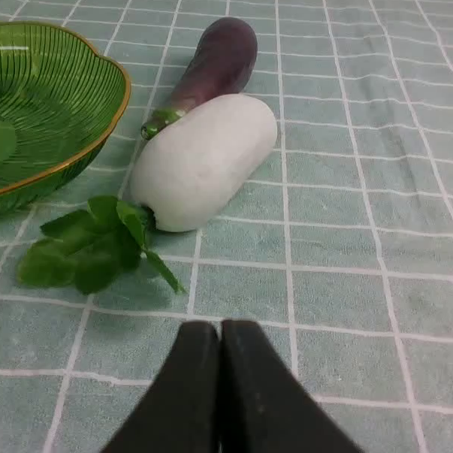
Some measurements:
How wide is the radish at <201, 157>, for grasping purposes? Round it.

Probably around 5 cm.

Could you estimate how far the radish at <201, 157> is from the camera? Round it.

The camera is 35 cm from the radish at <201, 157>.

